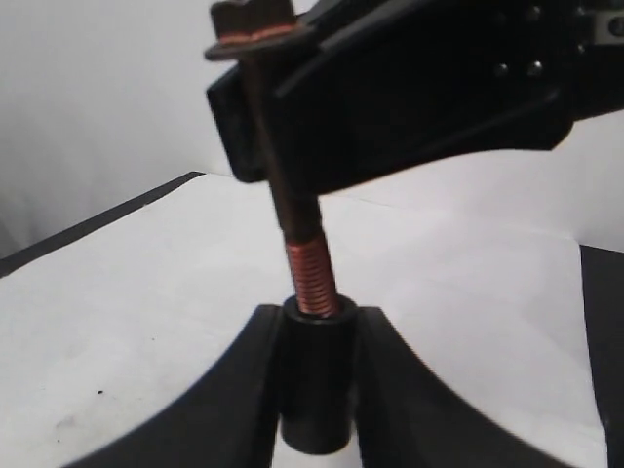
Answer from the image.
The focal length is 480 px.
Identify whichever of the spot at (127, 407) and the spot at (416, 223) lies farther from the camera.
Looks like the spot at (416, 223).
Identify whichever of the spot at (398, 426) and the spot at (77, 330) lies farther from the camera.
Looks like the spot at (77, 330).
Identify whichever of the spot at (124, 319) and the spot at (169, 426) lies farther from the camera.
Looks like the spot at (124, 319).
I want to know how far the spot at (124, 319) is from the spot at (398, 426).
The distance is about 44.9cm.
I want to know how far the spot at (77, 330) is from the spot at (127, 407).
That's roughly 12.2cm.
